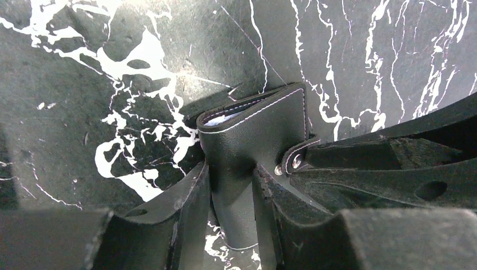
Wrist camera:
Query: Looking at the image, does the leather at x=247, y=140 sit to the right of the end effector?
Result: Yep.
